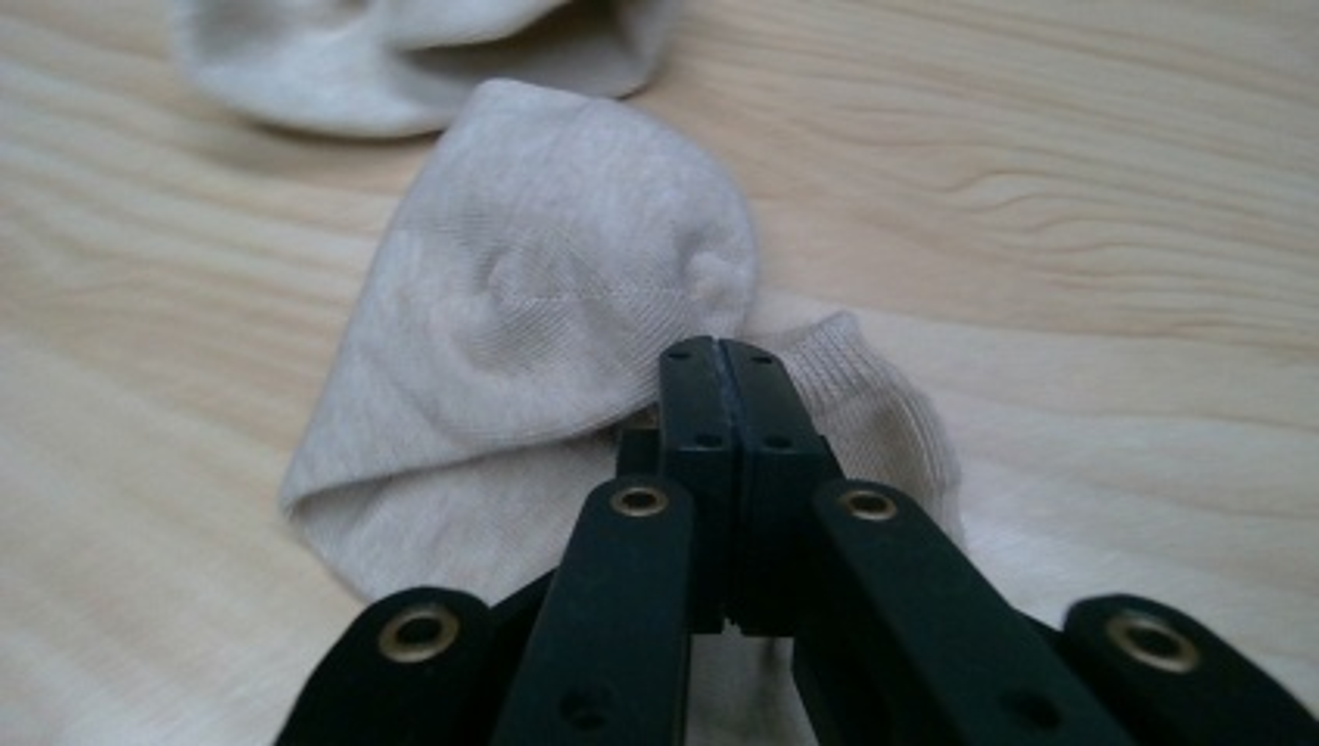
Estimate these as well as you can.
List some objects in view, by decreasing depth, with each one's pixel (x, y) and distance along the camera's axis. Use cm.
1. gray sock: [384, 66]; 14.6 cm
2. gray sock: [524, 296]; 12.2 cm

